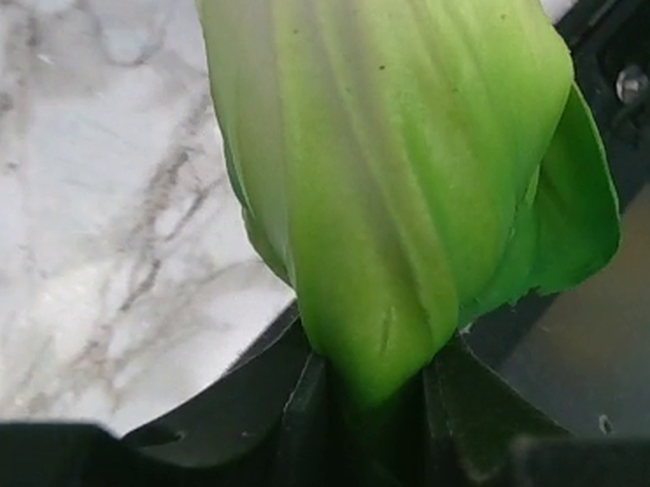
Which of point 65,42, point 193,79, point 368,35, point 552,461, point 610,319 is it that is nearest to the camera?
point 552,461

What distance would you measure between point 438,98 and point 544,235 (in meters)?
0.054

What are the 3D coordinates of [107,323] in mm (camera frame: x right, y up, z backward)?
(-106, -39, -355)

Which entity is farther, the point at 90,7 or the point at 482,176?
the point at 90,7

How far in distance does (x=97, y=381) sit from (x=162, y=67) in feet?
0.520

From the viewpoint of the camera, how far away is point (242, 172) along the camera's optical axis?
0.341 ft

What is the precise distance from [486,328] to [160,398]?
0.696ft

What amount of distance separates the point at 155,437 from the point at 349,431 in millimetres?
39

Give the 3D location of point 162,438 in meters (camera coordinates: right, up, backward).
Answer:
(-0.017, -0.020, -0.074)

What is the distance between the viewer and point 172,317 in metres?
0.368

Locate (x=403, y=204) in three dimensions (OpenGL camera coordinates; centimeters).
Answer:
(1.1, 0.5, -9.4)

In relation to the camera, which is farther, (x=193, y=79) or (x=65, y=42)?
(x=193, y=79)

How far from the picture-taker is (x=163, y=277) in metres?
0.361

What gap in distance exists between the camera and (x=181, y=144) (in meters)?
0.349

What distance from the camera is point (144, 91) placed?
336 mm

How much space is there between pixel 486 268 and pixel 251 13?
51mm

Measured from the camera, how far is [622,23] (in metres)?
0.442

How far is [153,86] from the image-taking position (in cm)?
33.7

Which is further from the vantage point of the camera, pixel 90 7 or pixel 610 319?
pixel 610 319

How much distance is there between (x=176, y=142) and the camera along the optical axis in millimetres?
348

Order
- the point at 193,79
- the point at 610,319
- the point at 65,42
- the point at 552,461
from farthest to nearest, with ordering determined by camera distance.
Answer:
the point at 610,319 → the point at 193,79 → the point at 65,42 → the point at 552,461

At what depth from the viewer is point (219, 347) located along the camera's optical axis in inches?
15.06
